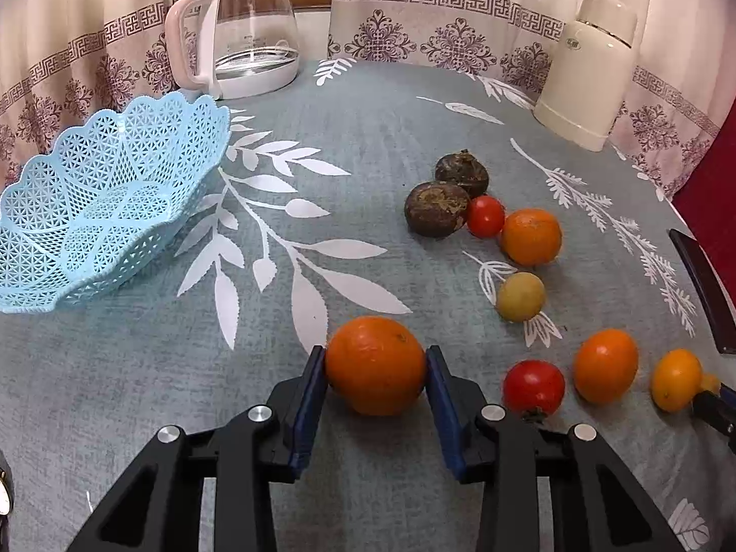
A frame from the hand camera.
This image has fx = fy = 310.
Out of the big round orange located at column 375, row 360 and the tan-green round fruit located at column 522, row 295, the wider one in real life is the big round orange.
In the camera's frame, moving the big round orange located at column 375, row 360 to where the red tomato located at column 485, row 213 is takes 69 mm right, 68 mm up and 80 mm forward.
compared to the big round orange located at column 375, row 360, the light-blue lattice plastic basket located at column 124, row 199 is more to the left in this shot.
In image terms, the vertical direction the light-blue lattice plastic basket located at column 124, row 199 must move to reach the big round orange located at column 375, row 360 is down.
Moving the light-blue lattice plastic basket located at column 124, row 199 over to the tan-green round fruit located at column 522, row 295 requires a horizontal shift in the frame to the right.
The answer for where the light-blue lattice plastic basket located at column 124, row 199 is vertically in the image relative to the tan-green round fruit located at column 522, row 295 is up.
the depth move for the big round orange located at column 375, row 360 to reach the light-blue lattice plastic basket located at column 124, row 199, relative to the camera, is farther
